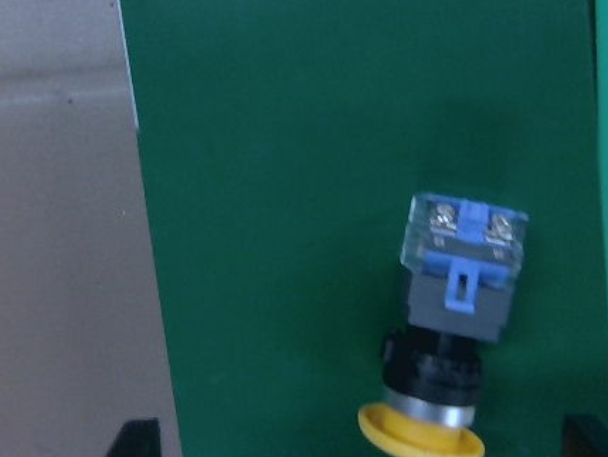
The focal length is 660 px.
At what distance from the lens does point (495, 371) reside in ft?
0.735

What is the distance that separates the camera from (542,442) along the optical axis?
22.8cm

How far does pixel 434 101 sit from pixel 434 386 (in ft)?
0.289

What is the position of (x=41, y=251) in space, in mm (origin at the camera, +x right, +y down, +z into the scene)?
(-116, 10, 292)

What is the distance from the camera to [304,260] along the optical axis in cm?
21.8

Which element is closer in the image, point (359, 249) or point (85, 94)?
point (359, 249)

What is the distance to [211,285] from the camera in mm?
219

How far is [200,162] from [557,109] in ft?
0.382

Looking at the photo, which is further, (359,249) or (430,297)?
(359,249)

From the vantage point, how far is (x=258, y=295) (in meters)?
0.220

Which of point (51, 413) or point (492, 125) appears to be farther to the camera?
point (51, 413)

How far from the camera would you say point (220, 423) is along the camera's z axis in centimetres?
22.7

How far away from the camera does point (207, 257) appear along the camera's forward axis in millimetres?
217

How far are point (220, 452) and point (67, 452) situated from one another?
4.51 inches

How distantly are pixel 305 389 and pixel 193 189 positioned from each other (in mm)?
77

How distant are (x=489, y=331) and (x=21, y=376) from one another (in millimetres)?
214

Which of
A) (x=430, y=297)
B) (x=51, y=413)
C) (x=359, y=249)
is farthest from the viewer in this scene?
(x=51, y=413)

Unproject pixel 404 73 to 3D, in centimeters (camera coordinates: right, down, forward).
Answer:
(3.2, -5.0, 20.6)

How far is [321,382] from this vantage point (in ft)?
0.738

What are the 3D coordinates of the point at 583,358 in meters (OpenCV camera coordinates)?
(0.094, 0.044, 0.223)

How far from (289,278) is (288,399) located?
4.2 cm

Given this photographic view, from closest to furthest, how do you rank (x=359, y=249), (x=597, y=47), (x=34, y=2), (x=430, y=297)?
1. (x=430, y=297)
2. (x=359, y=249)
3. (x=597, y=47)
4. (x=34, y=2)

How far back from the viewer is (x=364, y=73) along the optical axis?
20.6 cm
